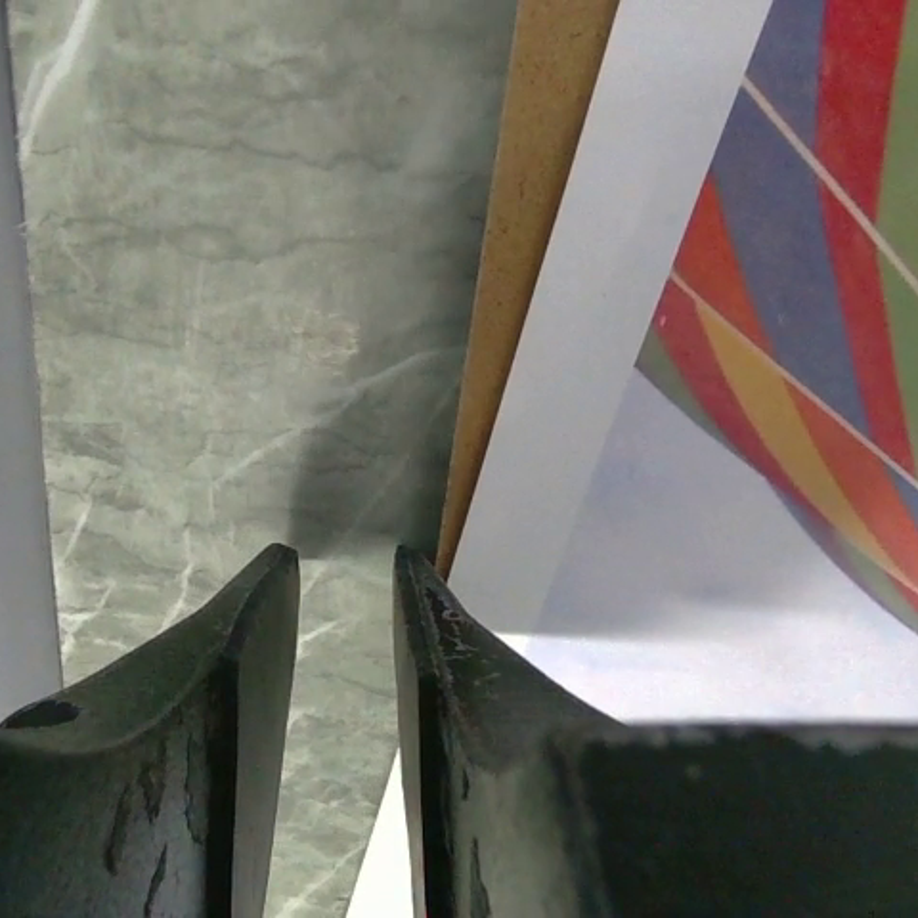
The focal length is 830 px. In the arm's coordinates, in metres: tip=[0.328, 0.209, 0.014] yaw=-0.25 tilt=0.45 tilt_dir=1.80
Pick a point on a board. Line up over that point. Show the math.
Board: at (534, 194)
Where the gripper would land: (349, 547)
Gap right in the image ≈ 0.029 m
Gap up in the image ≈ 0.066 m
Image right, in the arm's axes = (cos(yaw), sin(yaw)) = (cos(-0.25), sin(-0.25)) = (0.969, -0.247)
Image up, in the arm's axes = (-sin(yaw), cos(yaw)) = (0.247, 0.969)
Move = gap right × image right + gap up × image up = 0.029 × (0.969, -0.247) + 0.066 × (0.247, 0.969) = (0.044, 0.057) m
Target = tip + move = (0.328, 0.209) + (0.044, 0.057) = (0.372, 0.266) m
Distance to move = √(0.044² + 0.057²) = 0.072 m
Already lined up (within 0.02 m)? 0.072 ≥ 0.02, so no
